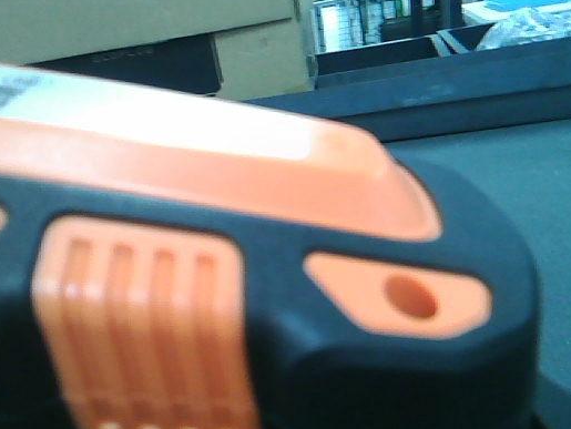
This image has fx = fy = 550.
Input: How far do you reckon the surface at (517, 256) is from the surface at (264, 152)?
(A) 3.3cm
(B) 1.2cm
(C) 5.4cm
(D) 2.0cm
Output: A
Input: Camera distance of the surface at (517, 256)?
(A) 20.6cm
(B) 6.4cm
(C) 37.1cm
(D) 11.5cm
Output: B
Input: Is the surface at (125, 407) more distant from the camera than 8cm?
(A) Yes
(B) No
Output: B
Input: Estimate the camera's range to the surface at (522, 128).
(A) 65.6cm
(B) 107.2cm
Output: A
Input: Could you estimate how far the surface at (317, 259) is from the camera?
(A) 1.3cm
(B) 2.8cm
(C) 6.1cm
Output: C
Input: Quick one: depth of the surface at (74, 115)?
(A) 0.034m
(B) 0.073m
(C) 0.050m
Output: B
